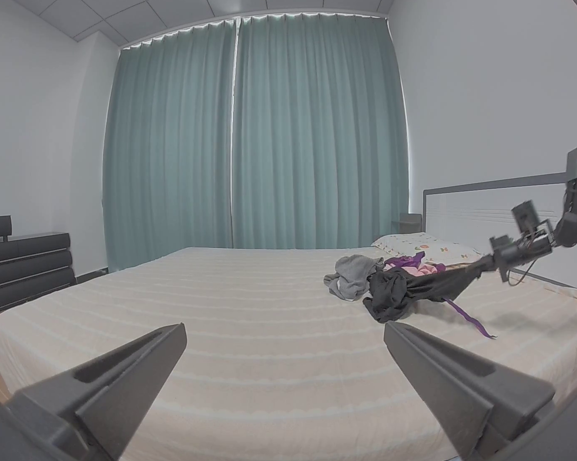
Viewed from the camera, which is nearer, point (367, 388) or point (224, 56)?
point (367, 388)

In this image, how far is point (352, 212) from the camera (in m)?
1.95

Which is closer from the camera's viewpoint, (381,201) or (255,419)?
(255,419)

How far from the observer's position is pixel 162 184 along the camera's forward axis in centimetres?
200.1

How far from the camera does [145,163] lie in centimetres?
198.3

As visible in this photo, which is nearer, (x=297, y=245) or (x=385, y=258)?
(x=385, y=258)

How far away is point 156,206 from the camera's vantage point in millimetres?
2031

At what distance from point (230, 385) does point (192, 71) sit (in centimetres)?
266.0

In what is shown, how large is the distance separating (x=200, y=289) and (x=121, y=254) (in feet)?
6.83

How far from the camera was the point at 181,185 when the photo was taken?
1.99m

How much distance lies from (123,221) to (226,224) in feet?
4.19

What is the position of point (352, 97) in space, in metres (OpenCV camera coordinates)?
(0.618, -1.273, 1.825)

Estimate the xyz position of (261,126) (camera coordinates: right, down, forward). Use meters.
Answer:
(-0.253, -0.980, 1.895)

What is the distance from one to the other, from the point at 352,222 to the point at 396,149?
833mm

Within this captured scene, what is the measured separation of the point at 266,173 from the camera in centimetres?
194.4

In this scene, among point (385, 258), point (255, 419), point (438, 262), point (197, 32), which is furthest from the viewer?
point (197, 32)

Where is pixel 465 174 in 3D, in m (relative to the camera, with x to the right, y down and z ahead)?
(1.114, -0.344, 1.103)

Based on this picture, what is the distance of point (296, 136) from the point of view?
1893 millimetres

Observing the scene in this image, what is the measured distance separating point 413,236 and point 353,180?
0.76m

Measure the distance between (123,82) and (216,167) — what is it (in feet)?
5.86

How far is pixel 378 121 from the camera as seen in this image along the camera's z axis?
6.055ft

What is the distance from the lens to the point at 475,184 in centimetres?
101.0

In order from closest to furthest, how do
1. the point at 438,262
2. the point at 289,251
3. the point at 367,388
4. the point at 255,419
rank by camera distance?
the point at 255,419, the point at 367,388, the point at 438,262, the point at 289,251
